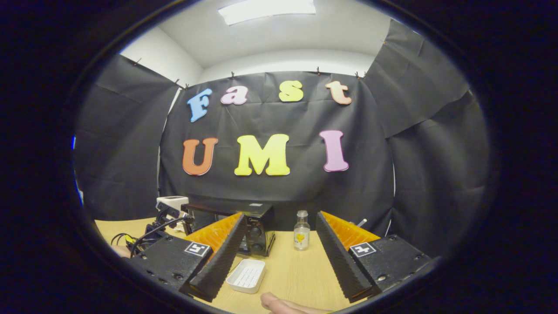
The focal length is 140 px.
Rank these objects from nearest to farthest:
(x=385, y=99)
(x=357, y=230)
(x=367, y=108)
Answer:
(x=357, y=230), (x=385, y=99), (x=367, y=108)

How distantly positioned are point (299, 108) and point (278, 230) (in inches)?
37.81

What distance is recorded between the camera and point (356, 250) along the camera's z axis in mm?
63

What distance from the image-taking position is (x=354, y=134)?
87.5 cm

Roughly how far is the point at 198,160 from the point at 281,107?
0.759 meters

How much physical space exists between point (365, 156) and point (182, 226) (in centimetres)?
123.0

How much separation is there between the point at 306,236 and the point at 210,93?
1372 mm

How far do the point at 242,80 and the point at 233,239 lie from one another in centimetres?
137.5

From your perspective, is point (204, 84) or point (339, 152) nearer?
point (339, 152)

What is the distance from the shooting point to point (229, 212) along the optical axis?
1.425 ft

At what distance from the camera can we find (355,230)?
94 millimetres

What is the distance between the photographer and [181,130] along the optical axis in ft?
3.036

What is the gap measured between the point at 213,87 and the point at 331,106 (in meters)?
1.061

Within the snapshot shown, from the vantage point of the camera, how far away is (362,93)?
94.8 centimetres

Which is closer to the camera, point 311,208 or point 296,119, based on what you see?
point 311,208

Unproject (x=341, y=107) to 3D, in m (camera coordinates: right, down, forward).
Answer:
(0.478, -0.456, 0.936)

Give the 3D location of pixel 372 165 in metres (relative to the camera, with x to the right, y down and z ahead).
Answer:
(0.630, 0.046, 0.804)

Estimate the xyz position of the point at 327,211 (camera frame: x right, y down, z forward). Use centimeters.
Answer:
(29.5, 36.4, 77.9)

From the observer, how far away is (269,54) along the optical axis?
1.547 metres

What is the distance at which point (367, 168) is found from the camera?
809mm

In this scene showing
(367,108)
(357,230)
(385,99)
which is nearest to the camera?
(357,230)

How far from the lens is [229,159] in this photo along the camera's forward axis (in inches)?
35.27

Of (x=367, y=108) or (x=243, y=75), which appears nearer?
(x=367, y=108)
